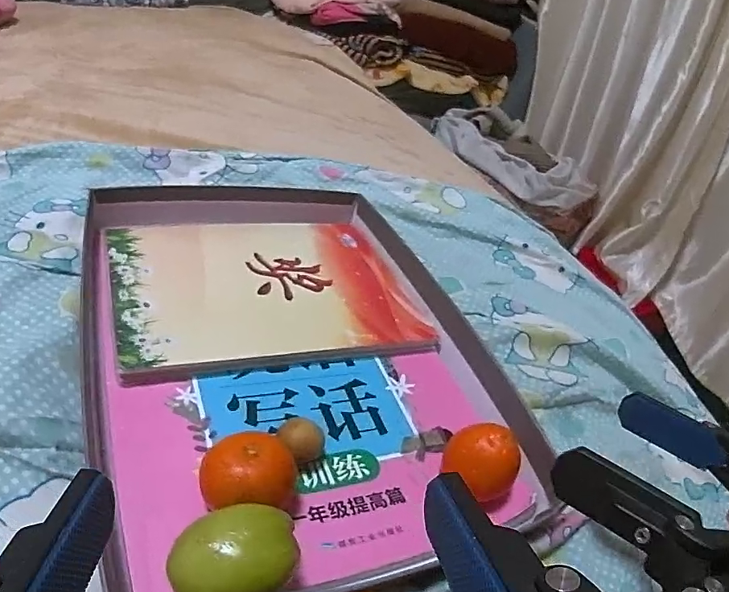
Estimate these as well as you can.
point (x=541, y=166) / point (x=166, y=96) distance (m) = 1.085
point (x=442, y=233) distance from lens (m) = 0.482
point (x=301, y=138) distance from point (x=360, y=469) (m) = 0.461
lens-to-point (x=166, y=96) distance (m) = 0.604
